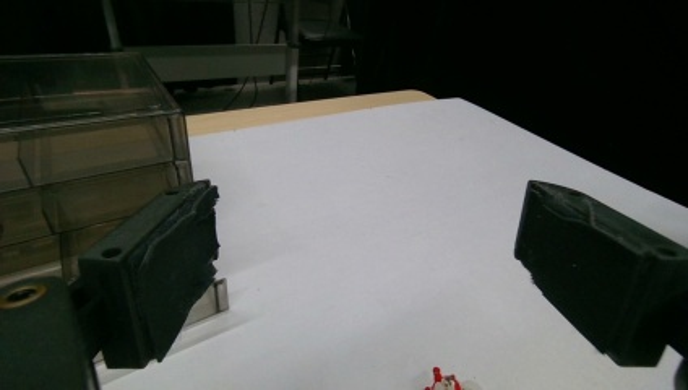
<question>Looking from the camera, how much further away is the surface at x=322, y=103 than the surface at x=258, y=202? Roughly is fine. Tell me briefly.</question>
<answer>Around 0.24 m deeper.</answer>
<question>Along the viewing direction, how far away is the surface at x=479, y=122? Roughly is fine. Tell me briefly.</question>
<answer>0.52 m from the camera.</answer>
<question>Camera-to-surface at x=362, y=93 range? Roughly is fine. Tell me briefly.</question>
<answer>Around 1.47 m.</answer>
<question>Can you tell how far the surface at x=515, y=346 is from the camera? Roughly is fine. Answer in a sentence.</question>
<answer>That's 0.23 m.</answer>
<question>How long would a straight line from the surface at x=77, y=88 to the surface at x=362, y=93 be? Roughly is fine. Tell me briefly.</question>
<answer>~1.26 m</answer>
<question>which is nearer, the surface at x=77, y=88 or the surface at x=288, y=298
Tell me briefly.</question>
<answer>The surface at x=288, y=298, by the look of it.</answer>
